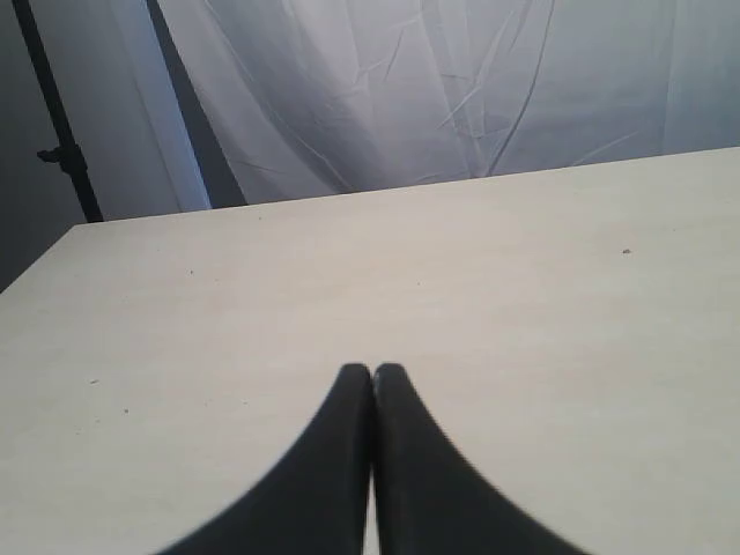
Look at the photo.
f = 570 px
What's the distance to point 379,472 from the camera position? 9.3 centimeters
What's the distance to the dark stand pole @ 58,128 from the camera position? 75.6 centimeters
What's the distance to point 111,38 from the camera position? 83.4 centimeters
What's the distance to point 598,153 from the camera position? 78.2 centimeters
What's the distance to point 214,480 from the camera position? 33.5 centimeters
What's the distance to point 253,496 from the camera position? 7.0 centimeters
